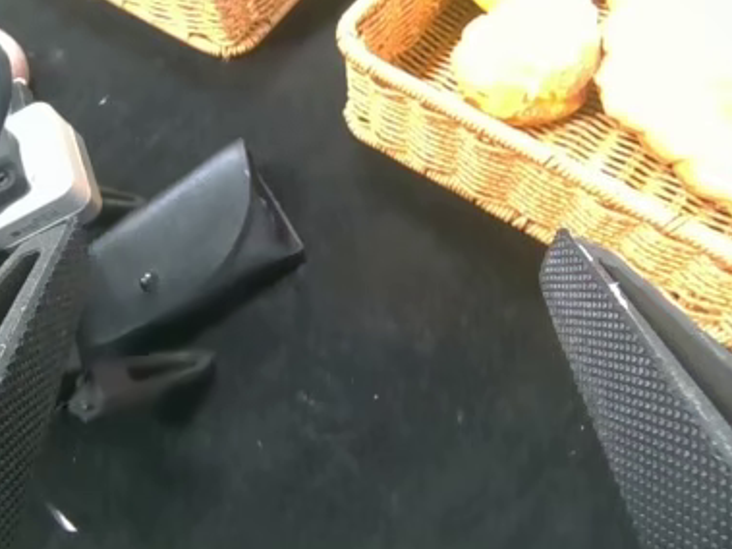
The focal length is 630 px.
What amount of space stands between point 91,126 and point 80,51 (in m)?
0.075

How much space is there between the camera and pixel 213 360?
0.324 metres

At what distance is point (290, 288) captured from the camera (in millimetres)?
342

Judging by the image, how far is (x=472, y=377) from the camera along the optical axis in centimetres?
32.1

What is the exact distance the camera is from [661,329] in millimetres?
107

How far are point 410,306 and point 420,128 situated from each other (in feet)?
0.306

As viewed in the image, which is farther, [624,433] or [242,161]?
[242,161]

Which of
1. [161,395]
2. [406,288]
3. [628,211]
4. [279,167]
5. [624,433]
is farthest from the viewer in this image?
[279,167]

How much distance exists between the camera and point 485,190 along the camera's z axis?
13.59 inches

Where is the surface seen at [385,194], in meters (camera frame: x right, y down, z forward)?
(0.010, -0.046, 0.366)

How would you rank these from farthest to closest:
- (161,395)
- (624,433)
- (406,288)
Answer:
(406,288) > (161,395) > (624,433)

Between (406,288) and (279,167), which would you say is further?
(279,167)

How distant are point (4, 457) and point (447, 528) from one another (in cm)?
24.4

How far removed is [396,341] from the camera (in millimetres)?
330

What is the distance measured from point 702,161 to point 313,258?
19.4cm

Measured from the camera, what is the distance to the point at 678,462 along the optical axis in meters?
0.093

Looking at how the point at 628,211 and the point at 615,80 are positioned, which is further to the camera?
the point at 615,80

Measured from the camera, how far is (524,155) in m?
0.300

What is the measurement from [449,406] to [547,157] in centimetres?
12.5

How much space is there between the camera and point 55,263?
103 millimetres

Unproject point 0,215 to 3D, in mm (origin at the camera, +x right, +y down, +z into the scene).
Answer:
(-129, -21, 204)

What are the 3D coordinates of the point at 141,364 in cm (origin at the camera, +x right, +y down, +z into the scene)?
(-10.9, 4.4, 29.4)

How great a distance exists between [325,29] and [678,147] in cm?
22.2
